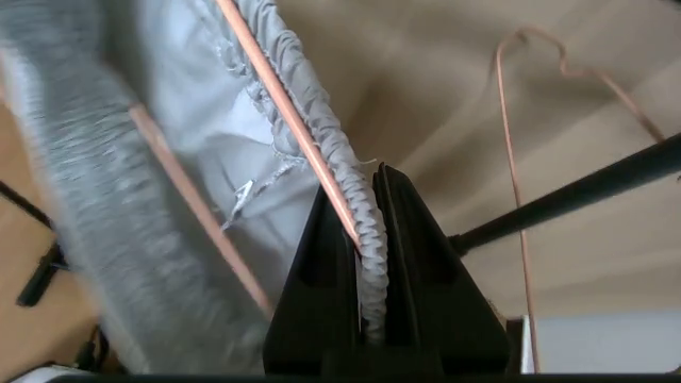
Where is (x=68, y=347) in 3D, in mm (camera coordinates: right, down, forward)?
(-700, 409, 886)

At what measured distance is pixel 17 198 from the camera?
93.0 centimetres

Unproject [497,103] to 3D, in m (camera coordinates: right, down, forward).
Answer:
(0.257, -0.139, 0.551)

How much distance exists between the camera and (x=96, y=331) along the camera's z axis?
913 mm

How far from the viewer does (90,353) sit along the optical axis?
33.58 inches

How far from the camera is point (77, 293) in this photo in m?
0.931

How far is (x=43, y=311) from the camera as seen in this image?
89.6 cm

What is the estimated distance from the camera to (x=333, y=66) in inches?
22.21

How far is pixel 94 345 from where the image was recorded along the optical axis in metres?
0.866

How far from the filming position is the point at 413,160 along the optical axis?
736 millimetres

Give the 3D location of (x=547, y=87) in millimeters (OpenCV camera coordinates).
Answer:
(313, -153, 509)

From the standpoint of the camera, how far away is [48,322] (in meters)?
0.892
